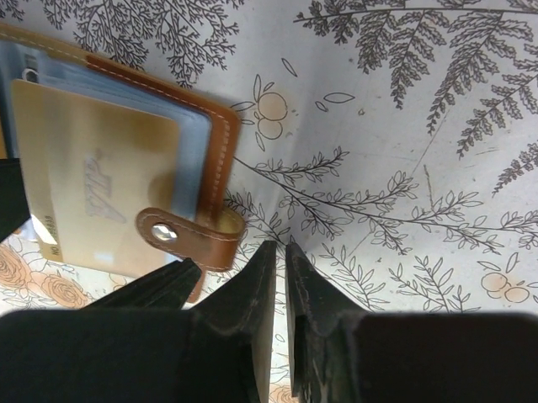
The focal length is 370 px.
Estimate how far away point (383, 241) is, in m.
0.140
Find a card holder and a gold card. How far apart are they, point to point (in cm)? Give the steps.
Card holder: at (188, 226), depth ~ 13.5 cm
Gold card: at (96, 145), depth ~ 13.2 cm
Offset in the image plane ~ 4.4 cm
Depth offset = 13.5 - 13.2 = 0.3 cm
Distance = sqrt(offset in the image plane**2 + depth offset**2) = sqrt(4.4**2 + 0.3**2) = 4.4 cm
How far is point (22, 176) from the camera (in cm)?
13.9
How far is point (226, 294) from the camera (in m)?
0.090
